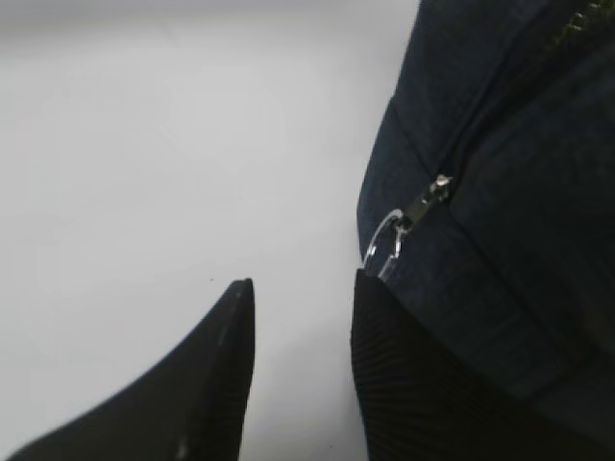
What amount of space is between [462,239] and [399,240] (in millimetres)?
33

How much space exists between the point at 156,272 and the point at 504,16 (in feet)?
0.577

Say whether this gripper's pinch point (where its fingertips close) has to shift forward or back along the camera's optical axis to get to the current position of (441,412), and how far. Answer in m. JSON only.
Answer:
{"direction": "back", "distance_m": 0.055}

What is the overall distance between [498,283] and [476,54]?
0.192 feet

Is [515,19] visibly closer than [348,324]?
Yes

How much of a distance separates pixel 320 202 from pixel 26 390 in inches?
6.09

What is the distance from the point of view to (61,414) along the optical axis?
0.586 feet

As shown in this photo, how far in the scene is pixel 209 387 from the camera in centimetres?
7.2

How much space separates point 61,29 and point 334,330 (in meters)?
0.283

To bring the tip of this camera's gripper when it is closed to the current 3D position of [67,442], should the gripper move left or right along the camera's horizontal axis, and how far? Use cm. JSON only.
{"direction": "left", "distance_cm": 2.8}

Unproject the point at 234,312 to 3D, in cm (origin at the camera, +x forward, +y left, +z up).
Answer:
(9.7, 1.5, -2.0)

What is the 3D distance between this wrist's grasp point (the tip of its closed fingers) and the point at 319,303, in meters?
0.098

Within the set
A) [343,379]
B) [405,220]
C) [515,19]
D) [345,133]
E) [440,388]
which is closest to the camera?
[440,388]

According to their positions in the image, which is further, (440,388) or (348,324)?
(348,324)

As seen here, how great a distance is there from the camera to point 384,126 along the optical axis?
0.173 meters

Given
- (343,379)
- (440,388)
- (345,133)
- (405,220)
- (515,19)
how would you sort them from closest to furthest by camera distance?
1. (440,388)
2. (515,19)
3. (405,220)
4. (343,379)
5. (345,133)

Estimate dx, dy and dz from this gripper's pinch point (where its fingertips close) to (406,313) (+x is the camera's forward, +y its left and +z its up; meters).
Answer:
(-0.023, -0.021, 0.005)

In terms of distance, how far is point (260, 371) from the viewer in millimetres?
195

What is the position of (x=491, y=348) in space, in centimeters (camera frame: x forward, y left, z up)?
(13.4, -5.1, -3.8)

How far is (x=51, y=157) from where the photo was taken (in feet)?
0.842

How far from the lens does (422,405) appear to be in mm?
68

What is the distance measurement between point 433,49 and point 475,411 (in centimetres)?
10.0

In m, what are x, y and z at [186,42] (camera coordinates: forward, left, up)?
(0.333, 0.086, 0.120)

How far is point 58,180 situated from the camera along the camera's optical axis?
24.8cm

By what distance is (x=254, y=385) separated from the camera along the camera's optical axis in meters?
0.192

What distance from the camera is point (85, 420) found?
0.209 feet

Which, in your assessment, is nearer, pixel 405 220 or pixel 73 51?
pixel 405 220
